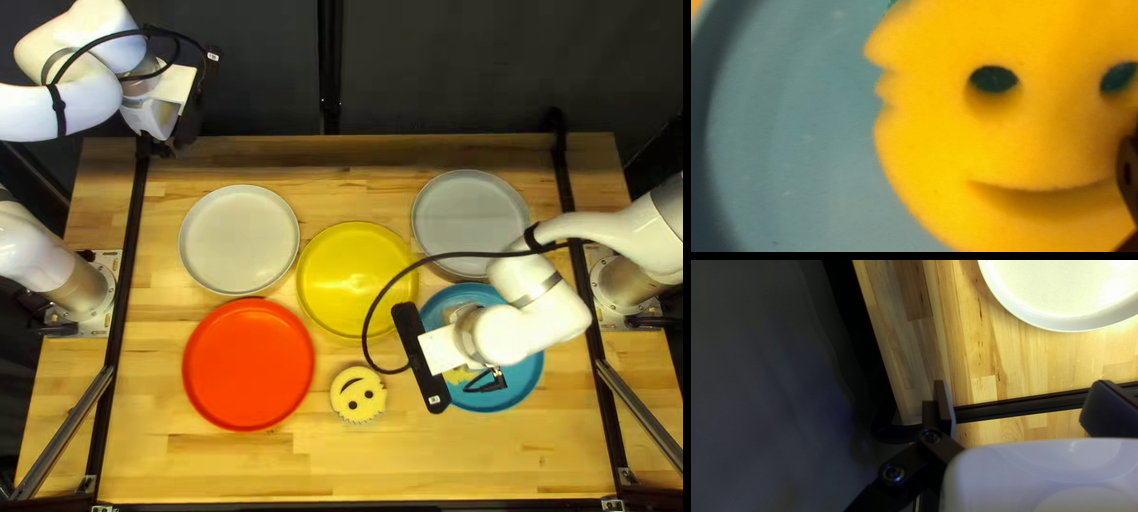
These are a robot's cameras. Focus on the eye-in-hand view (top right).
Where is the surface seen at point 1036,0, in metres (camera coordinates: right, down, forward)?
(0.029, -0.030, 0.131)

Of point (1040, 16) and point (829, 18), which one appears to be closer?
point (1040, 16)

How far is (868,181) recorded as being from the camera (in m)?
0.212

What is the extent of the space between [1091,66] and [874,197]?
0.350 ft

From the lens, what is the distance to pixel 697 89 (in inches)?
6.58

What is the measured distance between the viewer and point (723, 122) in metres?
0.187

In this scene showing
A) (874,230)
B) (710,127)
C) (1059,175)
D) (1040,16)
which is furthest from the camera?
(874,230)

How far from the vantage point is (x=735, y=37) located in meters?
0.168

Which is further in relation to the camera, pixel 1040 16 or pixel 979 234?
pixel 979 234

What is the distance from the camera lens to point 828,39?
17.8 cm

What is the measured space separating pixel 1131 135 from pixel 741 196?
137 mm

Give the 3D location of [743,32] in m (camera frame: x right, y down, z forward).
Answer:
(-0.050, -0.028, 0.169)

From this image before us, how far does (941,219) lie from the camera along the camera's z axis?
159 millimetres

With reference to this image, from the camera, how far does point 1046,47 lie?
13.7 cm

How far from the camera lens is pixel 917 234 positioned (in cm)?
23.1

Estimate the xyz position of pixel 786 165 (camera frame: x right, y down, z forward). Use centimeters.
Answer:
(-4.5, 1.4, 20.2)

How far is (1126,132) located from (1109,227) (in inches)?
1.21

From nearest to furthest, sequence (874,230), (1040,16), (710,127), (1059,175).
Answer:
1. (1040,16)
2. (1059,175)
3. (710,127)
4. (874,230)

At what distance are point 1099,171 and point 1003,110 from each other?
33 millimetres

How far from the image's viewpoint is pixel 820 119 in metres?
0.194

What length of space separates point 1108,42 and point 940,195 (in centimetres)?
6.1

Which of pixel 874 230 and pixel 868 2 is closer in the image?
pixel 868 2
